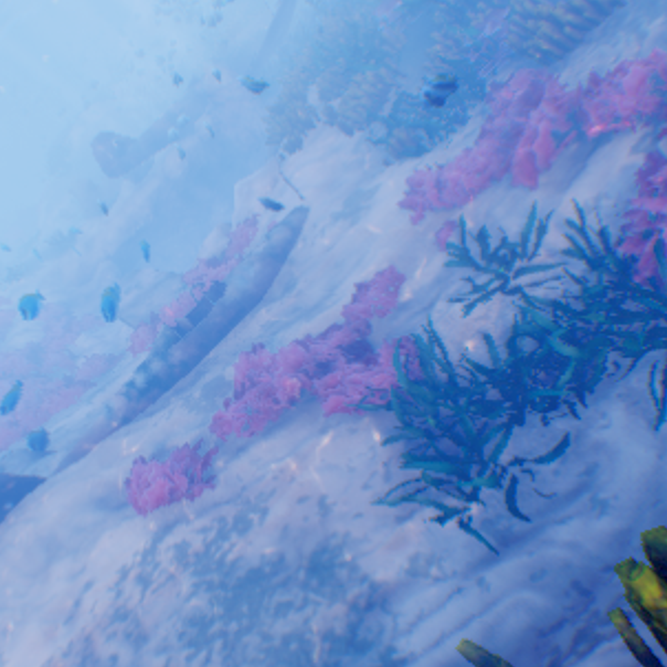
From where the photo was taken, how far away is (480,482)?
8129mm

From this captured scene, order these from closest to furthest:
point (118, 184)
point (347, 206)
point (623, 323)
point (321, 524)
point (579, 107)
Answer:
point (623, 323)
point (321, 524)
point (579, 107)
point (347, 206)
point (118, 184)

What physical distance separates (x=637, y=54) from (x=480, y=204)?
2.85 m

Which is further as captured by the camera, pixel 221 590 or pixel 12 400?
pixel 12 400

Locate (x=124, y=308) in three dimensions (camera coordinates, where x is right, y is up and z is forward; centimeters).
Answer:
(-610, 74, 1974)

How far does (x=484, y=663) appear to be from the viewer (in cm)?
554

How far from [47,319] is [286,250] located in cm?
1427

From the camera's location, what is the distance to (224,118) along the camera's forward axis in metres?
27.6

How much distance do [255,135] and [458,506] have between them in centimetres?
2144

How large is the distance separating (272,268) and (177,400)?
158 inches

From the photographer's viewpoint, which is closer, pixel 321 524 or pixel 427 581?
pixel 427 581

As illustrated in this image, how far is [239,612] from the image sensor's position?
28.9ft

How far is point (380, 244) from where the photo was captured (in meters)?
13.8

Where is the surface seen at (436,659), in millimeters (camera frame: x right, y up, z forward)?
(930, -3173, 7166)

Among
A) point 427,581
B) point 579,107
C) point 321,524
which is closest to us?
point 427,581

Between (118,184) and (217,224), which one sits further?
(118,184)

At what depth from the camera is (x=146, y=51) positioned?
192 feet

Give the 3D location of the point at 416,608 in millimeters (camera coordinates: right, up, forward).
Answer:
(802, -2904, 7735)

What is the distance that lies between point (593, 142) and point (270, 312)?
671 cm

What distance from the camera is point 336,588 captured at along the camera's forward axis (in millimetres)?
8480

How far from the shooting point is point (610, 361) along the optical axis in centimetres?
871

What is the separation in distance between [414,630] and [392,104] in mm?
11832

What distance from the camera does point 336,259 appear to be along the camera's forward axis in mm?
14658
